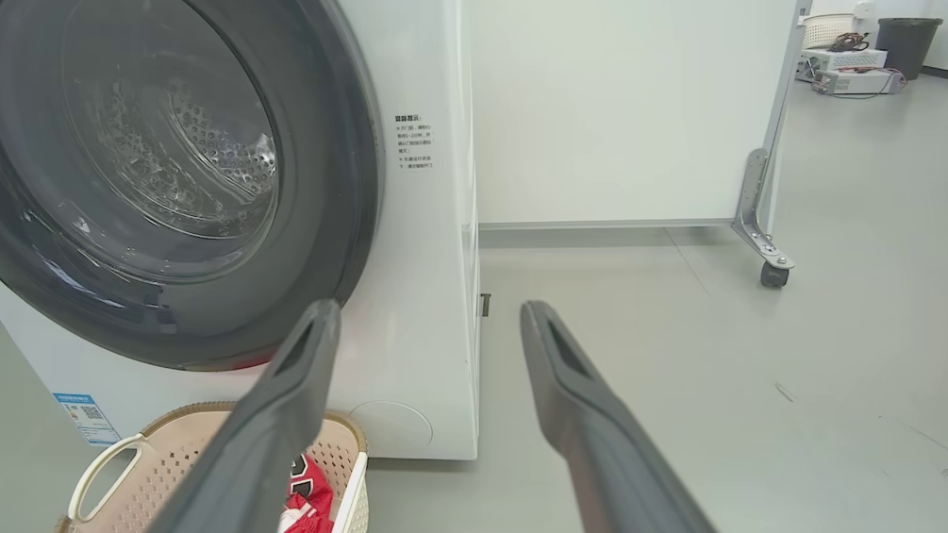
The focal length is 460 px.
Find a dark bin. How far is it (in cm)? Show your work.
Position in the image: (905, 33)
Opposite edges: (905, 77), (910, 18)
Size in the image = √((910 - 905)² + (77 - 18)²) = 59 px
Real size ≈ 29.8 cm
Distance = focal length · real size / size in the image = 460 · 29.8 / 59 = 232.3 cm
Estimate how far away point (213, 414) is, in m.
0.59
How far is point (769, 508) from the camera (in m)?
0.54
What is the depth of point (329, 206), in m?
0.40
